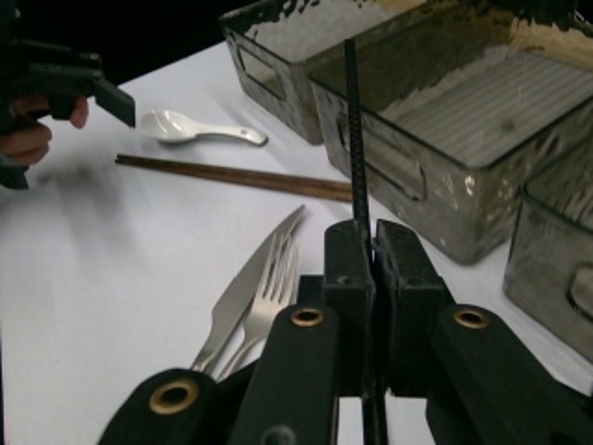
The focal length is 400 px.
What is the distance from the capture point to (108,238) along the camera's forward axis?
0.33 m

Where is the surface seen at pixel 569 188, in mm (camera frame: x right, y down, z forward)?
(139, -17, 194)

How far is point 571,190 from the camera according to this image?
0.645ft

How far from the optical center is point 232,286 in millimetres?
260

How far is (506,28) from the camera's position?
0.36m

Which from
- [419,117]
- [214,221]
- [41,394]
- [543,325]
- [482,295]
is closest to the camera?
[543,325]

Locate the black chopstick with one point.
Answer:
(353, 119)

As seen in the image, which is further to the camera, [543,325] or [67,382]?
[67,382]

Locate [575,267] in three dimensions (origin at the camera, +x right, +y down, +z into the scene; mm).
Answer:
(116, 19, 158)

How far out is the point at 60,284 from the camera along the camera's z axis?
30.9 centimetres

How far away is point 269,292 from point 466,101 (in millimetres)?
243

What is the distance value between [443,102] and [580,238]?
9.13 inches

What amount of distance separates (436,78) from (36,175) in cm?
40.6

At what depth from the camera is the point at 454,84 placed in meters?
0.36

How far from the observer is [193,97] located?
0.47 meters

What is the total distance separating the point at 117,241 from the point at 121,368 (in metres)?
0.12

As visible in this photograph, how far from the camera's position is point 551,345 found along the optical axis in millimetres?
188

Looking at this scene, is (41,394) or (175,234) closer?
(41,394)
